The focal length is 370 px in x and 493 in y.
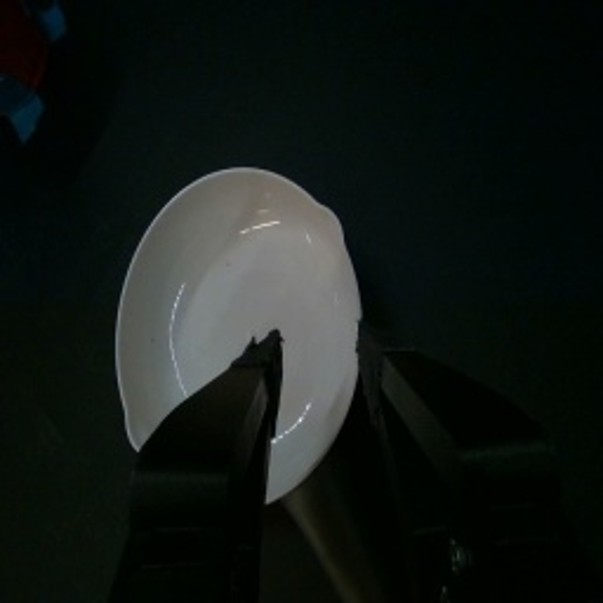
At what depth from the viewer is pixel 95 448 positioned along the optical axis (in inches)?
10.26

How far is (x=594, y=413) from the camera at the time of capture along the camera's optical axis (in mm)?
183

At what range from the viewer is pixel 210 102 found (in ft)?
0.935

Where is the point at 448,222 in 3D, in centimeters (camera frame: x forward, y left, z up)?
(21.9, -8.8, 3.6)

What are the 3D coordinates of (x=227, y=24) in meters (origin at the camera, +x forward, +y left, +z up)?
(0.294, 0.059, 0.167)

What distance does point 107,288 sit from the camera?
28.2 cm

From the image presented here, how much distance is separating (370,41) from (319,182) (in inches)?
3.32

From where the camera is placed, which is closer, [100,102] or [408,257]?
[408,257]

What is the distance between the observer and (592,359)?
0.614ft

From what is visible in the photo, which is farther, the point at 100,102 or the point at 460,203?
the point at 100,102

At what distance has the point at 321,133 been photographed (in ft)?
0.831

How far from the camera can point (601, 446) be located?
0.181 m

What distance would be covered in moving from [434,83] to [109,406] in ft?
0.908

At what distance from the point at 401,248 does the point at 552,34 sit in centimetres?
13.3

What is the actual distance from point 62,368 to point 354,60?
0.276 metres

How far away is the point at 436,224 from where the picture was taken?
220mm

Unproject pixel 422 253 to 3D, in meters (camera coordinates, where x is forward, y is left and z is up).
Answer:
(0.220, -0.072, 0.022)

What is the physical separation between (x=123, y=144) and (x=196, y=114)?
6.8 cm

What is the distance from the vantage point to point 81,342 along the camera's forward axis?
0.920 feet

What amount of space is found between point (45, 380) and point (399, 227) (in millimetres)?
276

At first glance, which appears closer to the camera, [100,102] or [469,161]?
[469,161]
